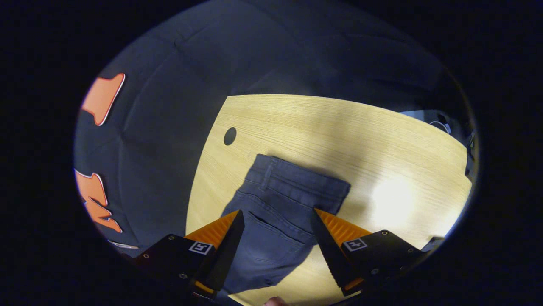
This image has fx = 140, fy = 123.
How far back from the lens is the surface at column 171, row 175 (cm)? ~35.8 centimetres.
Depth of the surface at column 373, row 91 from the viewer (cm)? ~50.8 centimetres.
How far does the surface at column 171, row 175 sit from the surface at column 226, row 80 (cm)? ~40.3 centimetres.
I want to know how far the surface at column 264, row 164 is from the camera. Answer in cm. ~24.5 centimetres.
The surface at column 181, row 198 — depth (cm)? ~41.7 centimetres.
Less than 20 centimetres between the lens and the surface at column 349, row 91? No.
